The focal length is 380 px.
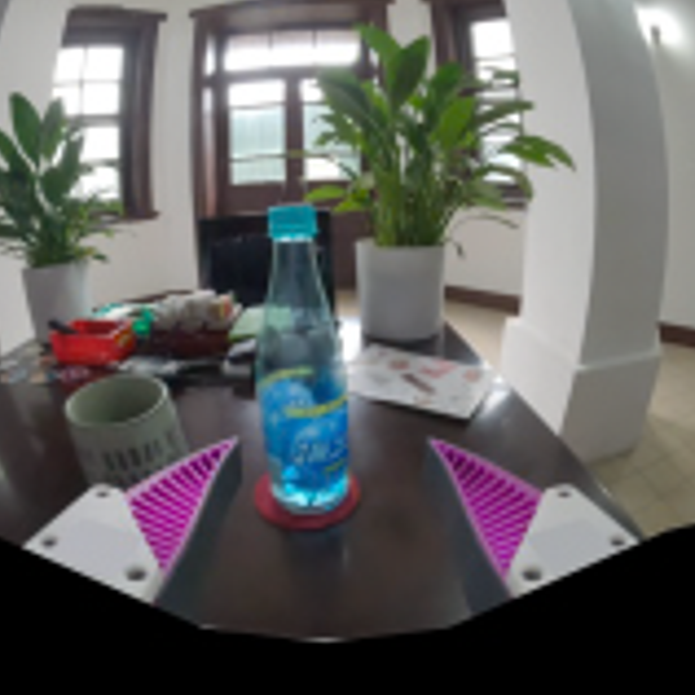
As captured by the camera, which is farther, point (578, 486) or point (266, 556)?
point (578, 486)

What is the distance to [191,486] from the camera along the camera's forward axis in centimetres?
11.1

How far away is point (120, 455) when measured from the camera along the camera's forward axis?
0.254 m

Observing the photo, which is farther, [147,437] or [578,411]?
[578,411]

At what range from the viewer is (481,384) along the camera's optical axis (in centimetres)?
49.7

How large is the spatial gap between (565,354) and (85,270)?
1.407 meters

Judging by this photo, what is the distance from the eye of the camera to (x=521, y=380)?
1.454 metres

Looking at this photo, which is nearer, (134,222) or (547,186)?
(547,186)

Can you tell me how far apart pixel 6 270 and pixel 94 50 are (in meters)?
2.916

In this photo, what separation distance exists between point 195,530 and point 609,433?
1.548 m

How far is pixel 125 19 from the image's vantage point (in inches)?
82.51

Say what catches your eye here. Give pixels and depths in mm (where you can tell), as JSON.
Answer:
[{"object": "clear blue water bottle", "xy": [301, 362]}, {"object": "small red coaster", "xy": [305, 516], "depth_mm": 291}, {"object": "green-grey ribbed cup", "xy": [125, 424], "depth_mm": 250}, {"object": "dark round table", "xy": [10, 464]}]

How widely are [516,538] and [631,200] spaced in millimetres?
1284

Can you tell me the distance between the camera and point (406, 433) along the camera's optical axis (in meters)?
0.409

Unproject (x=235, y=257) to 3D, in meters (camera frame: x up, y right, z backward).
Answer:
(0.265, -0.336, -1.093)

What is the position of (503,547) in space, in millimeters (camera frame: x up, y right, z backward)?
(-52, 39, -81)

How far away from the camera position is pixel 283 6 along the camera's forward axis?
239.5cm

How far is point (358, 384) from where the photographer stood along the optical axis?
513mm
